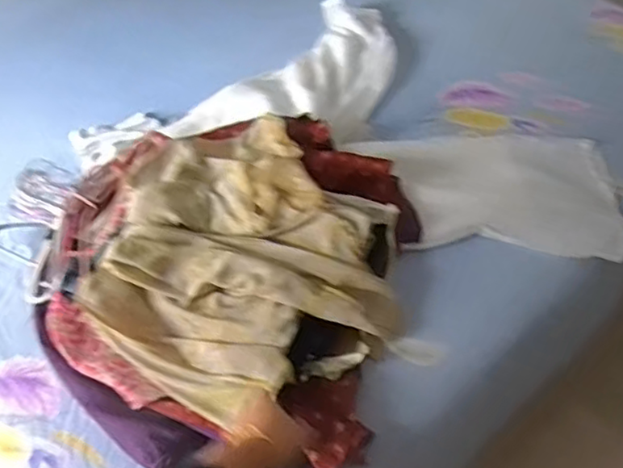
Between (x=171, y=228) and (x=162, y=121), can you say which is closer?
(x=171, y=228)

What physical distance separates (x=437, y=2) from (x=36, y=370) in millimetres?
1566

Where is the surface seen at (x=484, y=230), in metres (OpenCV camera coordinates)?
(0.302, -0.006, 1.106)

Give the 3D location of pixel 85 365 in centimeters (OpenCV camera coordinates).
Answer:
(-33.2, 19.3, 93.3)

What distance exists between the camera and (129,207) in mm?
1053

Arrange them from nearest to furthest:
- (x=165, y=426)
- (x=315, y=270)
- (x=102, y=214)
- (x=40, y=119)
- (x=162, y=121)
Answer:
(x=165, y=426)
(x=315, y=270)
(x=102, y=214)
(x=162, y=121)
(x=40, y=119)

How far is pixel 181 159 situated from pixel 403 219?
411 millimetres

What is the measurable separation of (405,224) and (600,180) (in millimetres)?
374

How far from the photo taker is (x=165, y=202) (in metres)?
1.045

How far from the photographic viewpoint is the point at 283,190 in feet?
3.466

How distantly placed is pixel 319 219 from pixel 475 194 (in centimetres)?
29.3

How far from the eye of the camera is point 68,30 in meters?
1.871

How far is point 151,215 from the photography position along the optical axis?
1026 mm

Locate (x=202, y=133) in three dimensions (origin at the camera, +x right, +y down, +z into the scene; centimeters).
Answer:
(-22.4, -20.5, 129.8)

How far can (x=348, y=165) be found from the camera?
1.142 m

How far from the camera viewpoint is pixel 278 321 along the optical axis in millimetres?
940

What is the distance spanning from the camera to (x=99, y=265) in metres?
0.955

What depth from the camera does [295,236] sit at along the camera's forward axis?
103.9 centimetres

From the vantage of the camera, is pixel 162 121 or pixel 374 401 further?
pixel 162 121

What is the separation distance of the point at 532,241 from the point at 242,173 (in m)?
0.519

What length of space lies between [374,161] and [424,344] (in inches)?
13.92

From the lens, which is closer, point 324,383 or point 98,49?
point 324,383

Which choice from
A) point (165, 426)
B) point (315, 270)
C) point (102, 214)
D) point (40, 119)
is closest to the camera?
point (165, 426)
